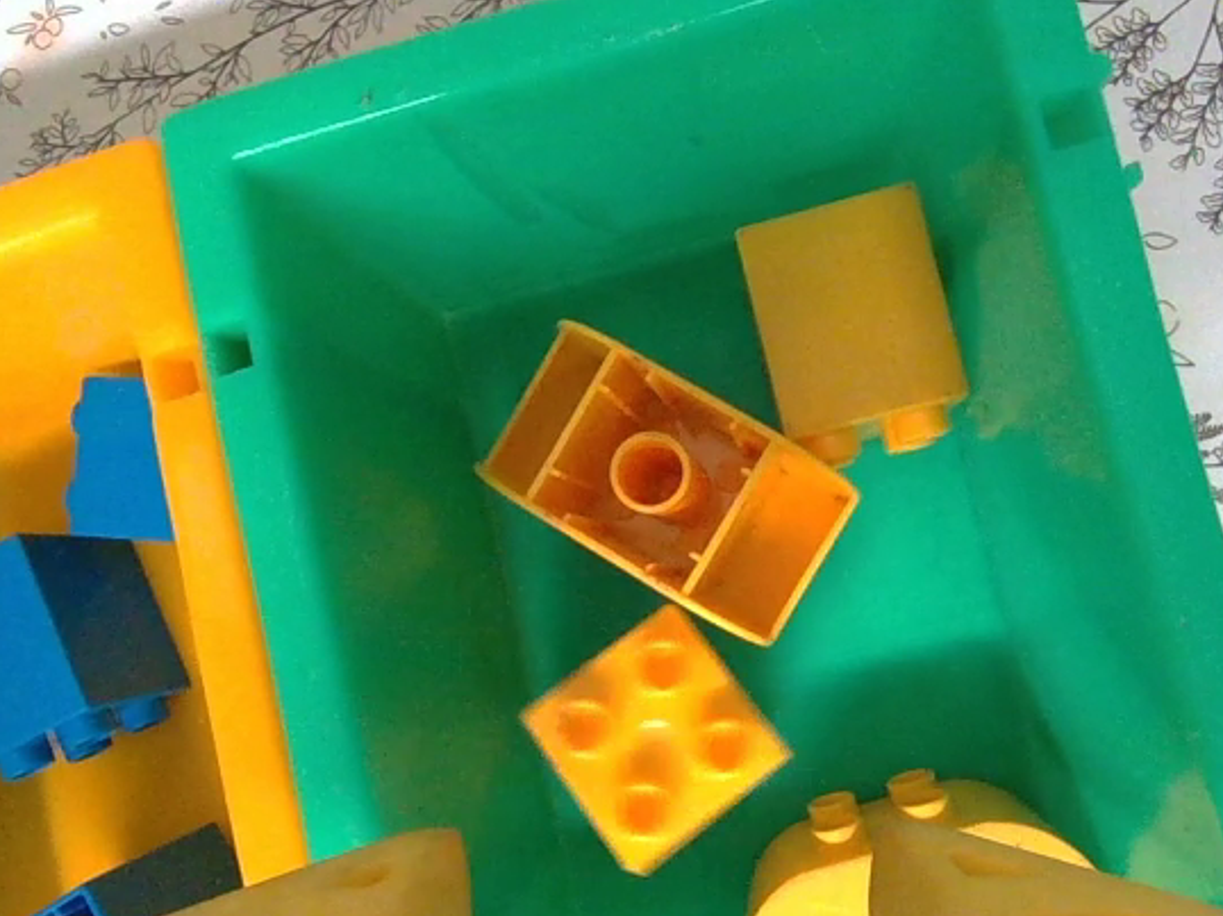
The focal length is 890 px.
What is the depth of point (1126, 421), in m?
0.105
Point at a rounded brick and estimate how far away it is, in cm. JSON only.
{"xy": [824, 908], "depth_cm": 15.0}
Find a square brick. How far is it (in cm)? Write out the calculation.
Position in the image: (653, 771)
Edges: (594, 660), (712, 818)
Apparent size = √((712 - 594)² + (818 - 660)²) = 197 px
Actual size ≈ 3.2 cm
Distance from the camera = focal length × actual size / apparent size = 890 × 3.2 / 197 = 14.5 cm
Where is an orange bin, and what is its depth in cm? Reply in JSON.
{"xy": [39, 282], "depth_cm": 13.8}
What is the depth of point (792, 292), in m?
0.153
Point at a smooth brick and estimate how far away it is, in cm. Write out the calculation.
Position in the image: (846, 305)
Edges: (824, 204), (885, 442)
Apparent size = √((885 - 824)² + (442 - 204)²) = 246 px
Actual size ≈ 4.3 cm
Distance from the camera = focal length × actual size / apparent size = 890 × 4.3 / 246 = 15.6 cm
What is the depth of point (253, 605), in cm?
12.0
